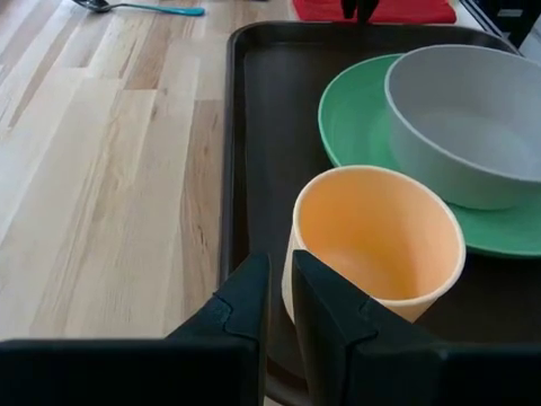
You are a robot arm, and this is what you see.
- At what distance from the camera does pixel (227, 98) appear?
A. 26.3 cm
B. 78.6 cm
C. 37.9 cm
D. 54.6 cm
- C
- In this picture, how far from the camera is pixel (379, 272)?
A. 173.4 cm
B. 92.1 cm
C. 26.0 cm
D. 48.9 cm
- C
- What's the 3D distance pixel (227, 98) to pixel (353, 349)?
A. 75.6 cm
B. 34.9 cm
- B
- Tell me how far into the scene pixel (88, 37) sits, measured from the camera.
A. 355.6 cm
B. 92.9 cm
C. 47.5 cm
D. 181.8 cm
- C
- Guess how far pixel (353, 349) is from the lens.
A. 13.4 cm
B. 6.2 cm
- B
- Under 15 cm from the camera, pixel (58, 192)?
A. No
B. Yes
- A
